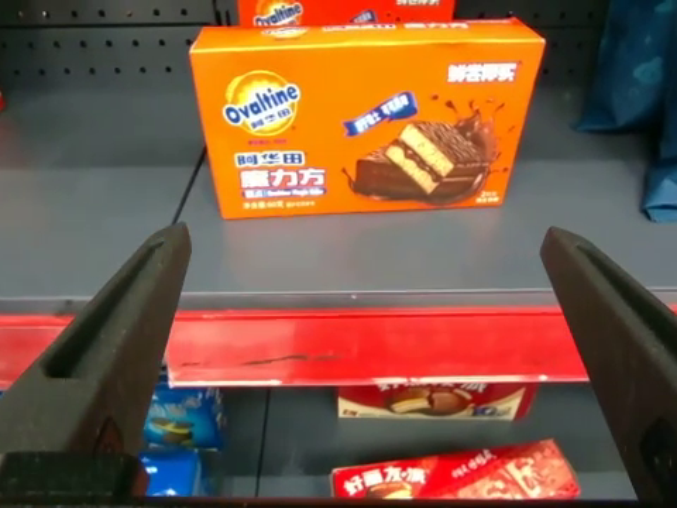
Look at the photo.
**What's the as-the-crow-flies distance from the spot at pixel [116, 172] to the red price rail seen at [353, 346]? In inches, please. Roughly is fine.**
9 in.

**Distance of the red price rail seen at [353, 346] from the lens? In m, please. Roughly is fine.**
0.24 m.

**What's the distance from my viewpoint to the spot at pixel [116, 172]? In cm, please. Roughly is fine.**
33 cm.

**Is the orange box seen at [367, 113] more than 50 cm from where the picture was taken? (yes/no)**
No.

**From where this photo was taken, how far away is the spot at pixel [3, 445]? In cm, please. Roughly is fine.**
6 cm.

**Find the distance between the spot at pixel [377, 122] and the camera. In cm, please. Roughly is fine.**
25 cm.

